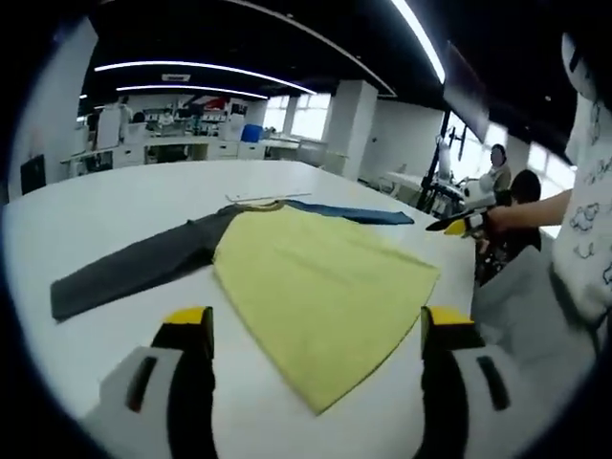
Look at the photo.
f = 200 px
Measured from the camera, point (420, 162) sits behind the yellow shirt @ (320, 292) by 4.1 meters.
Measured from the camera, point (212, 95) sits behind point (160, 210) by 4.7 meters.
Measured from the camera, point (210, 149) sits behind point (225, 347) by 1.9 meters.
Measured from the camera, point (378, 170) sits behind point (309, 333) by 4.9 meters.
